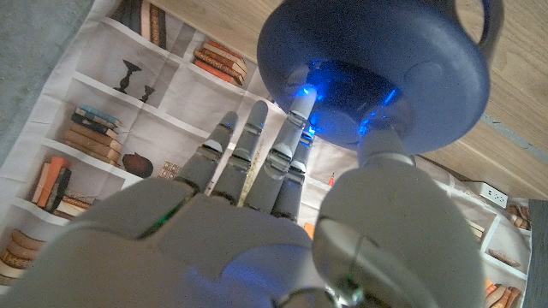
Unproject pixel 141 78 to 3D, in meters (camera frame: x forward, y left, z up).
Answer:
(0.510, 0.360, 0.203)

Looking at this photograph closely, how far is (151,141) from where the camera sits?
1.632 ft

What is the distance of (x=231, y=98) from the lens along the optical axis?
0.55m

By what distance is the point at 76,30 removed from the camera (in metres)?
0.47

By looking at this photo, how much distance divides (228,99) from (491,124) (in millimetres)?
630

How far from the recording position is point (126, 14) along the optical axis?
1.650ft

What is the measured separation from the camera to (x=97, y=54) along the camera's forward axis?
19.12 inches

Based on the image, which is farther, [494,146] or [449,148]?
[449,148]

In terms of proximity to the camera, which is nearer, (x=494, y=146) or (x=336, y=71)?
(x=336, y=71)

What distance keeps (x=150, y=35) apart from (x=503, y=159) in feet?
3.31

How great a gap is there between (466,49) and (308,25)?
7.4 cm

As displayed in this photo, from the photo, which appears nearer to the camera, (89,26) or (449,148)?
(89,26)

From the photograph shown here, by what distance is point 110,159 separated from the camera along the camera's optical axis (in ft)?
1.56

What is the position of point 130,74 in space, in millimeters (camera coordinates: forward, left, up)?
(506, 387, 210)

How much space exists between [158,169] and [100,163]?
0.431 feet

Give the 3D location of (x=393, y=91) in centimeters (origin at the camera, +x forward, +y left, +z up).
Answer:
(11.1, -6.7, 3.7)

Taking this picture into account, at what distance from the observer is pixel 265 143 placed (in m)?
0.56

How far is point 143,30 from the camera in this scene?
0.51 metres

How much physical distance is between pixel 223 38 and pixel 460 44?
0.55 meters

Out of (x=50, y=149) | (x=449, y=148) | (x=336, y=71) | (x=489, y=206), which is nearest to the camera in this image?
(x=336, y=71)

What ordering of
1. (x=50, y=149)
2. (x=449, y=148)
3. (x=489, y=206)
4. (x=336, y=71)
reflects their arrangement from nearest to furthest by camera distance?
(x=336, y=71), (x=50, y=149), (x=449, y=148), (x=489, y=206)

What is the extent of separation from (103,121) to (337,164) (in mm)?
650

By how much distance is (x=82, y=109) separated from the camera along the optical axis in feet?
1.56
